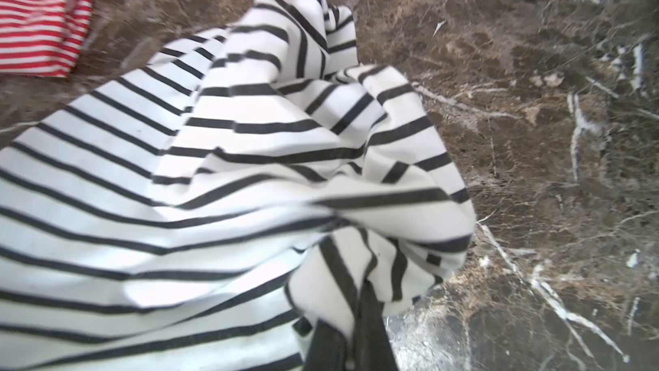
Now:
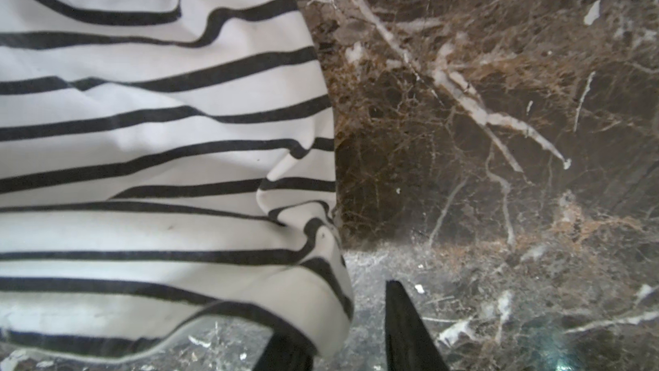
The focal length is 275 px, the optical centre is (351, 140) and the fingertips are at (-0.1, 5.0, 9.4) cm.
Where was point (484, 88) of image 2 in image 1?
[563, 295]
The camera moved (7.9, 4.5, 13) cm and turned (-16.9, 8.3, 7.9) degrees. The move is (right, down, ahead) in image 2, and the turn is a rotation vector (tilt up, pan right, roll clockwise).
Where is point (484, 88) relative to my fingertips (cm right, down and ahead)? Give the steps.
Match in image 1: (563, 295)
Lens distortion: small, but non-square pixels can throw off triangulation
Depth ≈ 13.0 cm
Right of the camera ≈ 6.3 cm
Down from the camera ≈ -2.3 cm
Offset = (right, down, depth) − fingertips = (6.3, -2.3, 13.0) − (-0.1, 5.0, 9.4) = (6.4, -7.3, 3.6) cm
Between the fingers? no
